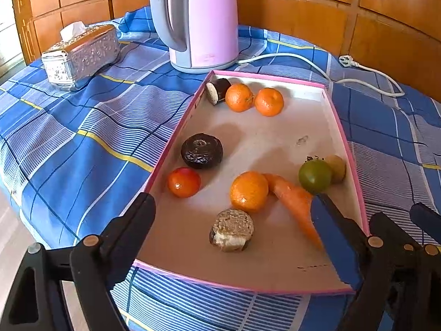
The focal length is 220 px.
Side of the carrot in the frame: right.
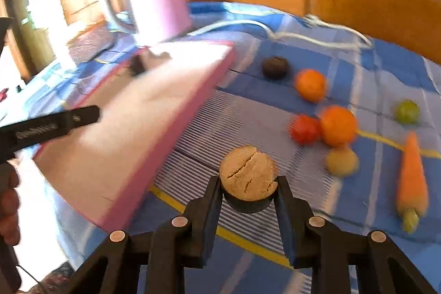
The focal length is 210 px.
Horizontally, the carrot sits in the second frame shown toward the right.
